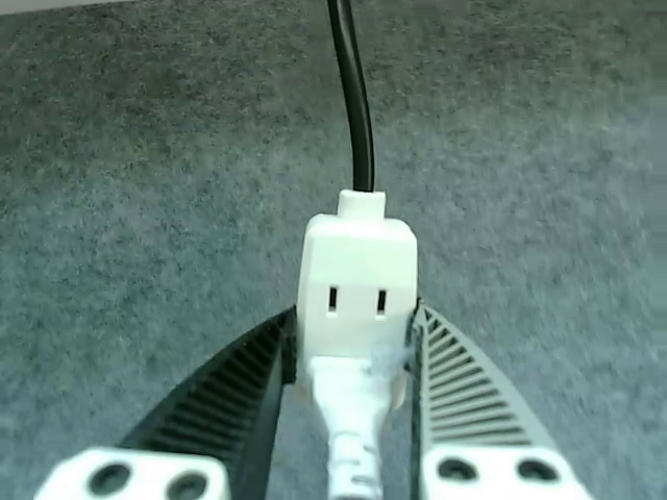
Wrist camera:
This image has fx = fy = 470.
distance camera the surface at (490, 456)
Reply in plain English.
Roughly 0.076 metres from the viewpoint.
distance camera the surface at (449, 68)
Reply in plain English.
Roughly 0.261 metres from the viewpoint.
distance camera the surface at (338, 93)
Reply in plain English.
Roughly 0.253 metres from the viewpoint.
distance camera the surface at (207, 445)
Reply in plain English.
Roughly 0.081 metres from the viewpoint.
